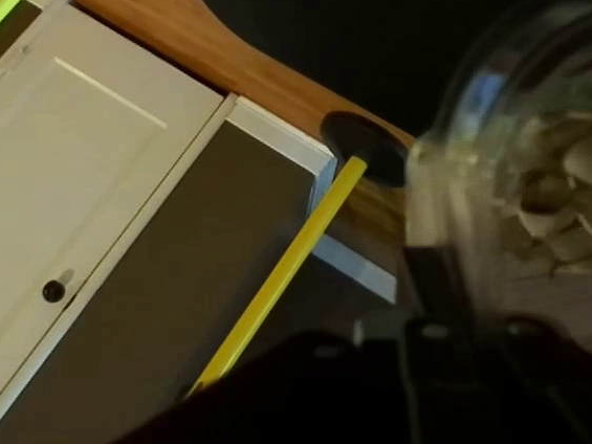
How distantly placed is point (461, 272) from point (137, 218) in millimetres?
4298

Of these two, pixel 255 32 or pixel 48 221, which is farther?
pixel 48 221

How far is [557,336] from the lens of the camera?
129mm

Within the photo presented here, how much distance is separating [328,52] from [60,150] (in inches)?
158.41

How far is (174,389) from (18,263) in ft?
3.589

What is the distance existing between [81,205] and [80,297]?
0.537 meters

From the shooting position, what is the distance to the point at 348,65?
0.677 meters

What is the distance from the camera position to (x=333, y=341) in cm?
12.2

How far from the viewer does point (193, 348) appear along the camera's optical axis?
4158mm

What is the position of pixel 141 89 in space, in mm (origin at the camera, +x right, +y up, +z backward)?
(-929, 800, -4629)

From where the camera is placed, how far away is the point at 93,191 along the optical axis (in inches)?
172.20

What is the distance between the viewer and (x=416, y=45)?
1.950ft

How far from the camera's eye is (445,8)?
53.9 cm

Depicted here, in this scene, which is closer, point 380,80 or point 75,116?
point 380,80

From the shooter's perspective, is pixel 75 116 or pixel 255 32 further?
pixel 75 116

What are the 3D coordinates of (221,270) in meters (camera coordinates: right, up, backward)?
(-0.419, -0.274, -4.318)

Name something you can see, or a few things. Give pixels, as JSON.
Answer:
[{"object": "clear container", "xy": [475, 156]}]

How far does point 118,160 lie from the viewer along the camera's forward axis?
4.459m
